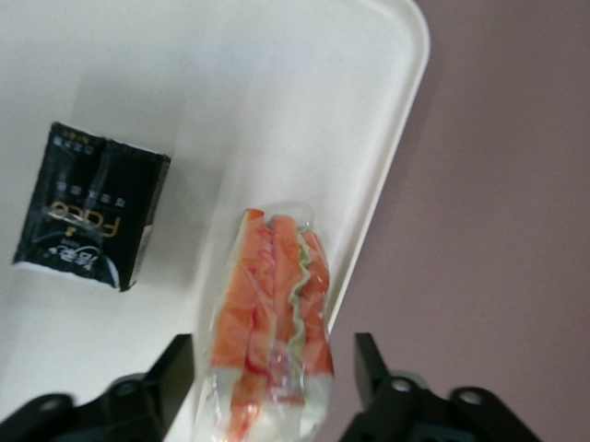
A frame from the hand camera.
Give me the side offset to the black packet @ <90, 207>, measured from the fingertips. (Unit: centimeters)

Just about 9.0 cm to the left.

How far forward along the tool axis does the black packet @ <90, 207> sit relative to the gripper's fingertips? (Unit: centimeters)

About 2.2 cm along the axis.

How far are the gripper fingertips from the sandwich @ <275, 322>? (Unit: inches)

Around 0.3 in, I'd say.

